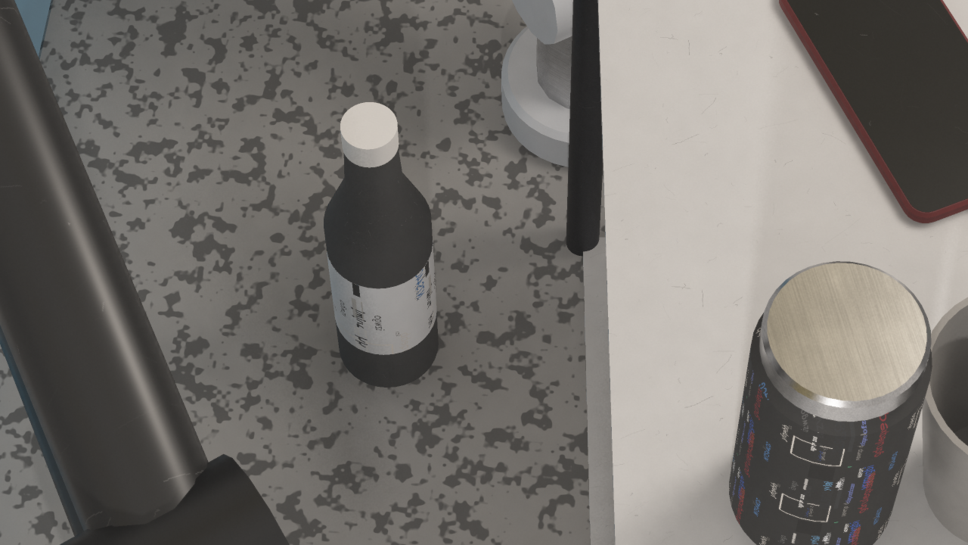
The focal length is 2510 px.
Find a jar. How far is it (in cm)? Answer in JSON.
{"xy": [829, 406], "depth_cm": 96.3}
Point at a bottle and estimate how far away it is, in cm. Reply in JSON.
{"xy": [380, 256], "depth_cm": 137.1}
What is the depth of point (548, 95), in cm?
155.6
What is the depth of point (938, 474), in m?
1.054
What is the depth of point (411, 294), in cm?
141.1
